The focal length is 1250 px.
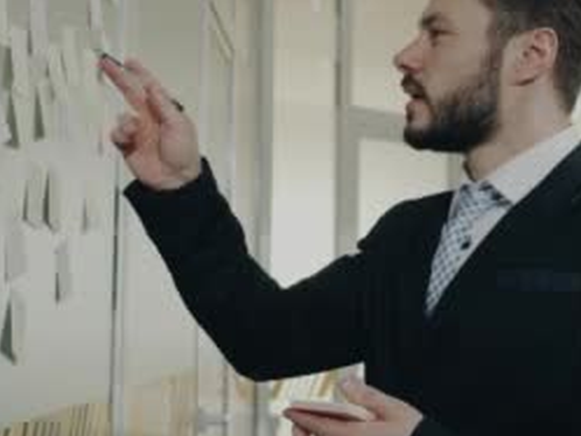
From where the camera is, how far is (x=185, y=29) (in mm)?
2766

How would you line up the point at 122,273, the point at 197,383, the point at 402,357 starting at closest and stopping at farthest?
the point at 402,357 → the point at 122,273 → the point at 197,383

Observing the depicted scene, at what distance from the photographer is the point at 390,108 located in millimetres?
6190

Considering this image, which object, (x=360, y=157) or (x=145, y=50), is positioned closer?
(x=145, y=50)

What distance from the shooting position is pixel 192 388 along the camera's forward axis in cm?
324

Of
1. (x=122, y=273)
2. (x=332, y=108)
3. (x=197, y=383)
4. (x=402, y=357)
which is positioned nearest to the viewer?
(x=402, y=357)

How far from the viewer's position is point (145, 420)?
2.42 m

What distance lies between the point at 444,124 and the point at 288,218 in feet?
12.9

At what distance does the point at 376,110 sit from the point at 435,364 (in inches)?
187

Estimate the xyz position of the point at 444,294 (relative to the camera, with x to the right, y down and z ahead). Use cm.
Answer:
(17, 9, 140)

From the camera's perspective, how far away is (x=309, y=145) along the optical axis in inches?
224

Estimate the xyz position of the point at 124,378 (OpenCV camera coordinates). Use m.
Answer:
(-0.28, 0.27, 2.13)

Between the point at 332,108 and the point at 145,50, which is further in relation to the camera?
the point at 332,108

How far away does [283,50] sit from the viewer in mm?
5667

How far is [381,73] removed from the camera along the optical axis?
609 cm

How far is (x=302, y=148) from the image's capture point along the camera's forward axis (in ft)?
18.5

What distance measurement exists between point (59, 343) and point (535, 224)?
64 centimetres

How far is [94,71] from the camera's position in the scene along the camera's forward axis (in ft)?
5.78

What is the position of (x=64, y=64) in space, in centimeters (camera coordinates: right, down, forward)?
(-29, -20, 158)

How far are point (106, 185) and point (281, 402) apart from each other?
3.79m

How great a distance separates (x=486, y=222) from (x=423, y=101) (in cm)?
21

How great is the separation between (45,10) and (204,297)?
41 centimetres

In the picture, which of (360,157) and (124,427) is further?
(360,157)
